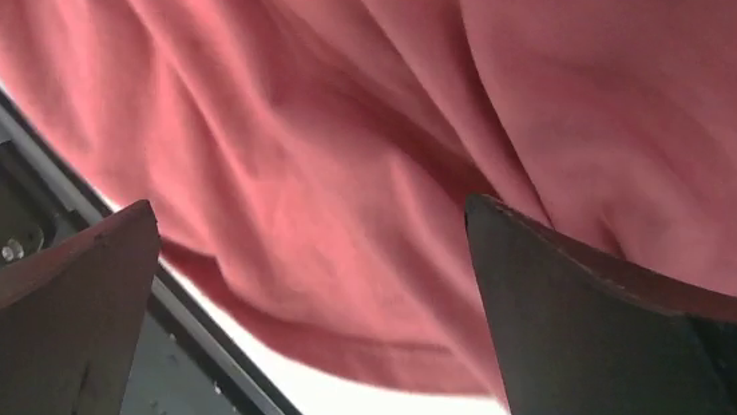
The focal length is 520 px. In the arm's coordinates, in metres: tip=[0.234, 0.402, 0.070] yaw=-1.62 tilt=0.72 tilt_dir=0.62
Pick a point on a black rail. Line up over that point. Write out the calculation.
Black rail: pixel (22, 208)
Where the gripper would land: (388, 148)
Error right in the image ≈ -0.241 m
Error up in the image ≈ -0.080 m
Image right, in the arm's axes = (cos(yaw), sin(yaw)) = (cos(-1.62), sin(-1.62)) = (-0.049, -0.999)
Image up, in the arm's axes = (-sin(yaw), cos(yaw)) = (0.999, -0.049)
Move = error right · image right + error up · image up = -0.241 · (-0.049, -0.999) + (-0.080) · (0.999, -0.049) = (-0.068, 0.245) m
Goal = tip + move = (0.234, 0.402) + (-0.068, 0.245) = (0.166, 0.647) m
Distance to move = √((-0.068)² + 0.245²) = 0.254 m
Lined up to begin with (within 0.02 m)? 0.254 ≥ 0.02, so no
